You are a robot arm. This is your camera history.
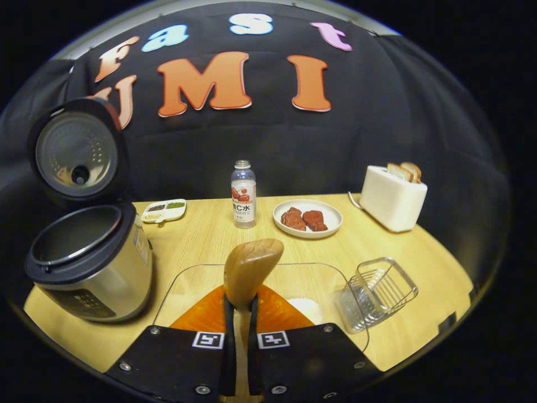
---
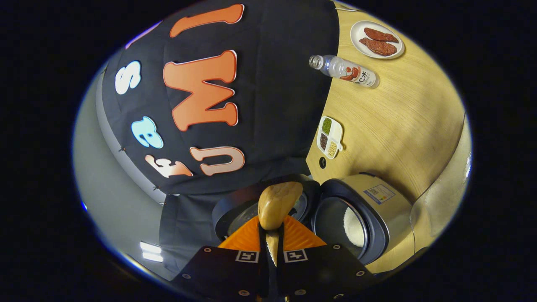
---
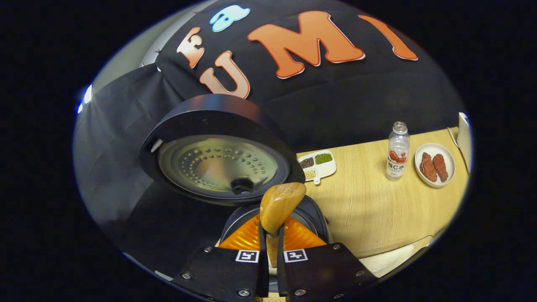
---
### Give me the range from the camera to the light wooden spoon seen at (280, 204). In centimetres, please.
Roughly 9.5 centimetres from the viewpoint.

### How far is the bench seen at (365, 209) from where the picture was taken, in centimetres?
That's 26.1 centimetres.

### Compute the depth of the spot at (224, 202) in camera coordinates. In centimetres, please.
Approximately 24.1 centimetres.

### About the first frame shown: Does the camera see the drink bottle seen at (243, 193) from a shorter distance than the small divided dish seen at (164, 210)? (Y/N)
Y

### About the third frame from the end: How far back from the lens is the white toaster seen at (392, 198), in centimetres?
Approximately 41.1 centimetres.

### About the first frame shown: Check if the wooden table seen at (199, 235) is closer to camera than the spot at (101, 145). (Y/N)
N

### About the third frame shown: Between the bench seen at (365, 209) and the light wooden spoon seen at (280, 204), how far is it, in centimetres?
Approximately 32.3 centimetres.

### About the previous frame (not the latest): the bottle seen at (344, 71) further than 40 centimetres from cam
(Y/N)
N

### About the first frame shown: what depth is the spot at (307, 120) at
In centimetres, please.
Depth: 60.6 centimetres.

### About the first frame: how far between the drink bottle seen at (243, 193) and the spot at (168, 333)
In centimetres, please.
About 39.0 centimetres, straight-line.

